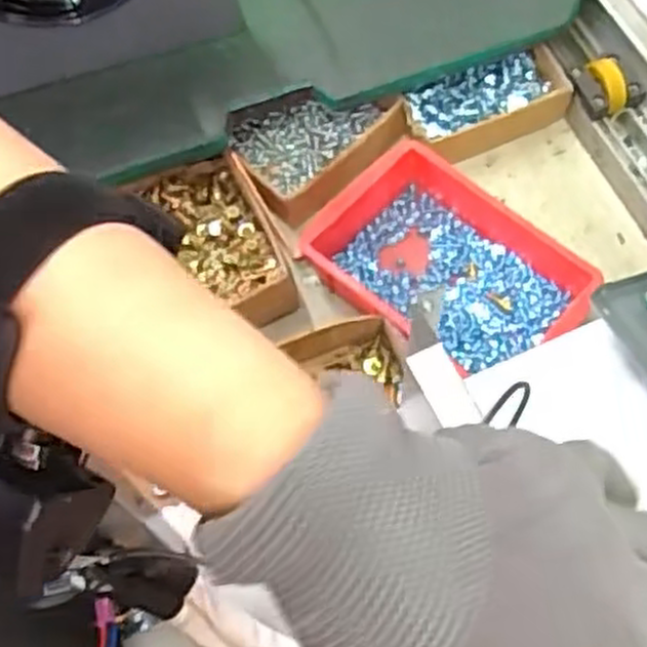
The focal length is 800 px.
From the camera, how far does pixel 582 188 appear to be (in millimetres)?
678

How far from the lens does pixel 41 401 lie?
0.21 m

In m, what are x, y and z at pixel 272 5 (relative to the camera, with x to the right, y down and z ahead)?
(-0.045, -0.286, 0.702)

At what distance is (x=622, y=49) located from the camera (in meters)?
0.68

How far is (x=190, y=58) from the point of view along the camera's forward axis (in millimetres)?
658

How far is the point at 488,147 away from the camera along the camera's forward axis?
0.70m

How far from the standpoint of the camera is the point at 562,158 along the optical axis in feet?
2.27

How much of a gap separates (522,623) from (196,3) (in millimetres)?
558

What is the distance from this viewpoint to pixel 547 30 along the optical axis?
25.97 inches

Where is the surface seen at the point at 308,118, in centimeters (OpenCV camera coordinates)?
(-1.2, -18.8, 71.6)

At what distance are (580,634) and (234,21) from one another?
22.60 inches

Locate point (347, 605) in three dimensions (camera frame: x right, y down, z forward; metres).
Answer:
(0.006, 0.060, 0.181)

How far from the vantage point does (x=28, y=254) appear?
203 mm

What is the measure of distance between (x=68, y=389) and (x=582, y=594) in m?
0.13

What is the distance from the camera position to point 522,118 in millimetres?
670

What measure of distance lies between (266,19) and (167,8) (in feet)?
0.38
